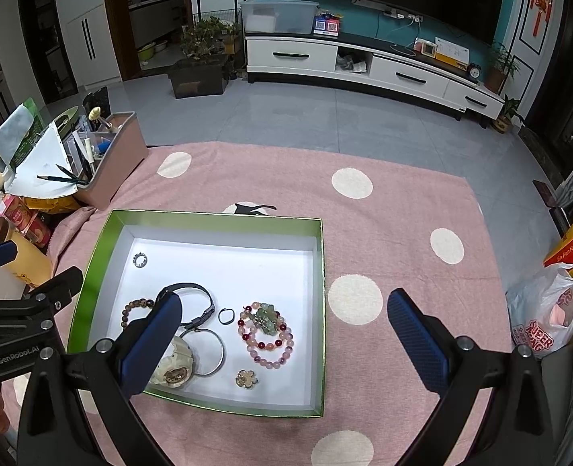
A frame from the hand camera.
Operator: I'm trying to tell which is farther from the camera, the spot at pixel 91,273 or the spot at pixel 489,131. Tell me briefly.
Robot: The spot at pixel 489,131.
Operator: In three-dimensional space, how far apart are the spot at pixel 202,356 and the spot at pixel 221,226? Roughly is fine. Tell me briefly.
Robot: 16 centimetres
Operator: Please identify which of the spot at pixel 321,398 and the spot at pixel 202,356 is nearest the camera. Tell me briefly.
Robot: The spot at pixel 321,398 is nearer.
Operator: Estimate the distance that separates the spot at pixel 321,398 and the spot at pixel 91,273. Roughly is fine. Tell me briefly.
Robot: Close to 29 centimetres.
